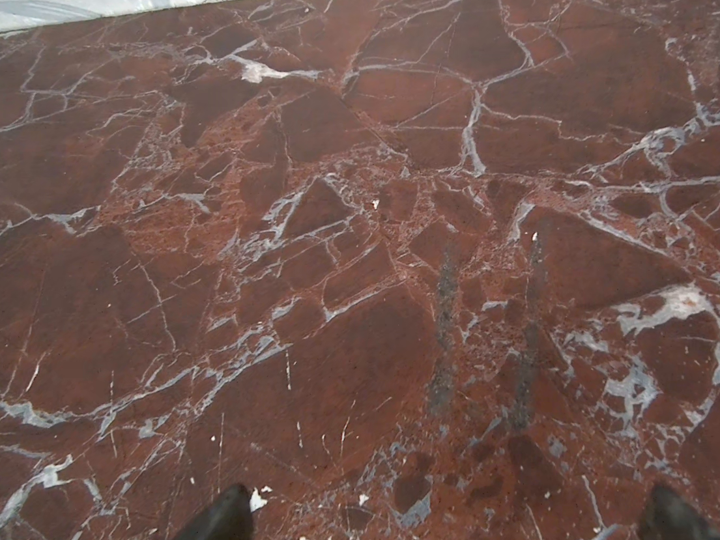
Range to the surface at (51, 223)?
I'd estimate 34 cm.
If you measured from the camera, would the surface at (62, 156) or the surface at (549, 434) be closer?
It's the surface at (549, 434).
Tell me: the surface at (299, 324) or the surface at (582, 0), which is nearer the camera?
The closer one is the surface at (299, 324).
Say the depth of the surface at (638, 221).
The camera is 24 cm from the surface at (638, 221).
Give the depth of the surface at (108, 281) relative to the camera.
Somewhere near 30 cm.
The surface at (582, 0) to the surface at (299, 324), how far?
Around 33 cm.
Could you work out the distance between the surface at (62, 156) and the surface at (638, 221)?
They're about 40 cm apart.
